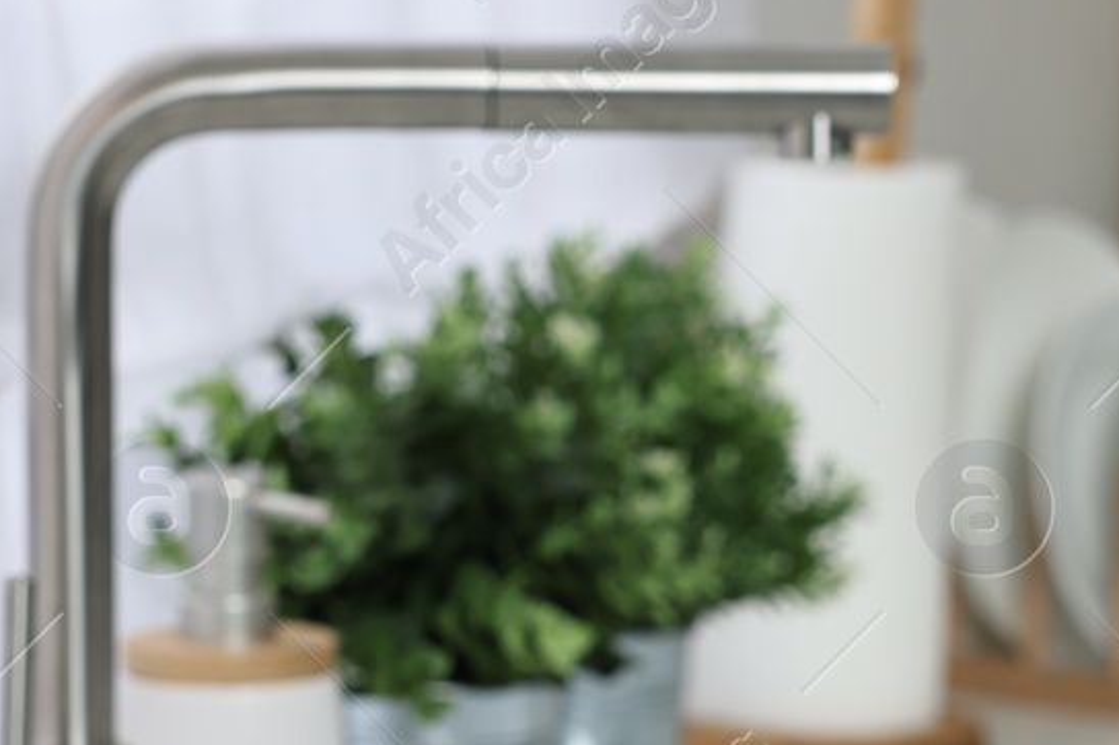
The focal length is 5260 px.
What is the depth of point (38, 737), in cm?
150.3
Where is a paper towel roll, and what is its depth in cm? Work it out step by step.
Location: (854, 422)
Endpoints: (836, 733), (862, 167)
Size in the image = √((862 - 836)² + (733 - 167)²) = 567 px
Physical size ≈ 22.1 cm
Depth = focal length × physical size / size in the image = 5260 × 22.1 / 567 = 205.0 cm
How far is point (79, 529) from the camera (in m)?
1.50
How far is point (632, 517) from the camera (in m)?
1.75
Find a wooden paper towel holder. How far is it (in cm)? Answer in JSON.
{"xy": [953, 727], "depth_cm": 212.0}
